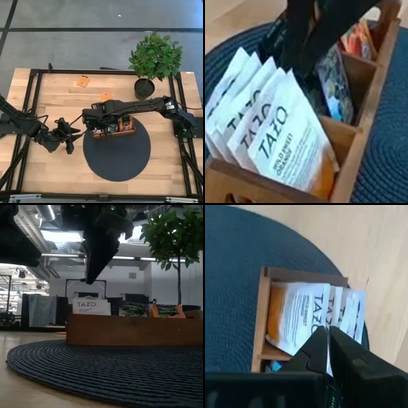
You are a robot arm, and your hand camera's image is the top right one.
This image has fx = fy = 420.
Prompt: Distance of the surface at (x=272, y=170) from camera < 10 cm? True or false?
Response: False.

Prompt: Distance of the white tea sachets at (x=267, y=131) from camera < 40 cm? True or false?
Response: True.

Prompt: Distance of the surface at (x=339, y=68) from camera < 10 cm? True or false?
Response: False.

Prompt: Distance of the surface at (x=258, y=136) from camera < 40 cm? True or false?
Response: True.

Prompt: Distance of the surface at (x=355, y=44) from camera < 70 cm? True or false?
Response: True.

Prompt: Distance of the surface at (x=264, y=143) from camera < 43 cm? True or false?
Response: True.

